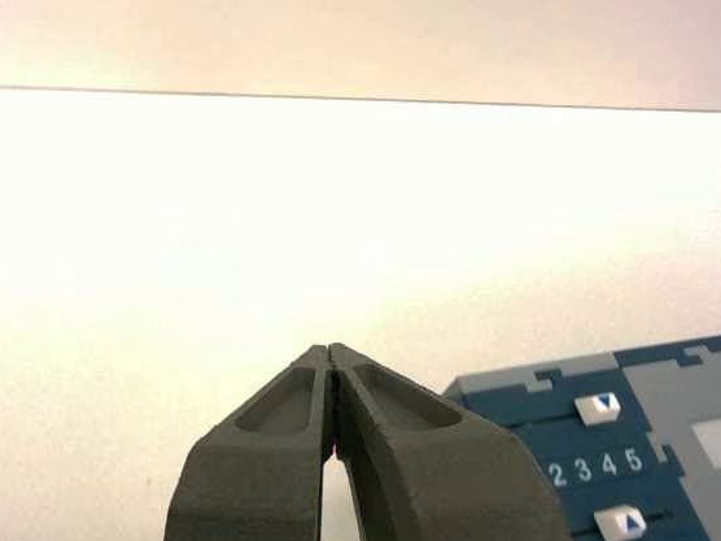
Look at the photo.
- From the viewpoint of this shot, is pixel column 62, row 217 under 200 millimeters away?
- No
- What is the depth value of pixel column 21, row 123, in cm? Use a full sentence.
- Looking through the camera, pixel column 21, row 123 is about 44.8 centimeters away.
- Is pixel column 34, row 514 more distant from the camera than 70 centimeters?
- No
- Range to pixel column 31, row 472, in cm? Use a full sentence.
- The distance from the camera to pixel column 31, row 472 is 31.0 centimeters.
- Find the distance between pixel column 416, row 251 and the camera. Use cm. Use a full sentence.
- Along the camera's viewing axis, pixel column 416, row 251 is 45.8 centimeters out.
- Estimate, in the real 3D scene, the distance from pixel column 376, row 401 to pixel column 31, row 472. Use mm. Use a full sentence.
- The distance of pixel column 376, row 401 from pixel column 31, row 472 is about 301 millimeters.
